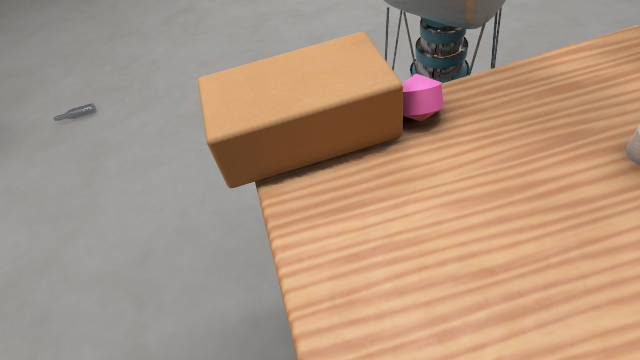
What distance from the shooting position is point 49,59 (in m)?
2.864

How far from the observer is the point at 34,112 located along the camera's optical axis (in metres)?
2.468

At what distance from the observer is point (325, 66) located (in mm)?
783

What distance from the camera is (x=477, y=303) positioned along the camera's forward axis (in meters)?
0.587

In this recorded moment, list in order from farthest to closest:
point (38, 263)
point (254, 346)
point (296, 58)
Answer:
point (38, 263), point (254, 346), point (296, 58)

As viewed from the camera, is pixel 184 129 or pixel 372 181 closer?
pixel 372 181

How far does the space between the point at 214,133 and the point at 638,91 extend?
0.800m

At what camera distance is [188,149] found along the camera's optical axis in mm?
2065

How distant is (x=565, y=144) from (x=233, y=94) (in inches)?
23.70

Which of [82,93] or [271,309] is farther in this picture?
[82,93]

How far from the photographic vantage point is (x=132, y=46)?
9.251ft

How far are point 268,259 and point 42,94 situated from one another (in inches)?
78.15

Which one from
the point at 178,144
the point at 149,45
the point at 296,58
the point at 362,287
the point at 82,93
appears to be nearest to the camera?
the point at 362,287

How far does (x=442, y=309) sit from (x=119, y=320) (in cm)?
132.7

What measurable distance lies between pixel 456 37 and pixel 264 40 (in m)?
1.729

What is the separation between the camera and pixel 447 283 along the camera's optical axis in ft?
2.010

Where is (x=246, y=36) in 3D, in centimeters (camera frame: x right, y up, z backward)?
(-47.0, 91.8, -269.5)

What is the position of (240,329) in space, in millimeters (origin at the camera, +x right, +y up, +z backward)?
(-270, -507, -1430)

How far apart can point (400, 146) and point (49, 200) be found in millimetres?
1843

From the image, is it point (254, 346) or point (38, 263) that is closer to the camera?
point (254, 346)

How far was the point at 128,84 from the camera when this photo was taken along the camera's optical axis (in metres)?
2.522

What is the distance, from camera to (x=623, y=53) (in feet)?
2.911

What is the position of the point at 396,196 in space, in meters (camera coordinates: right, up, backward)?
(0.132, -0.029, -0.728)
